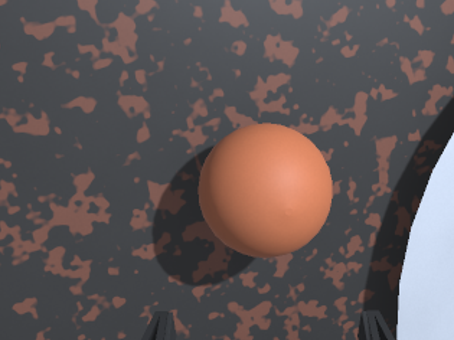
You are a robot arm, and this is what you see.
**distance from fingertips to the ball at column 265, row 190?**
1.3 inches

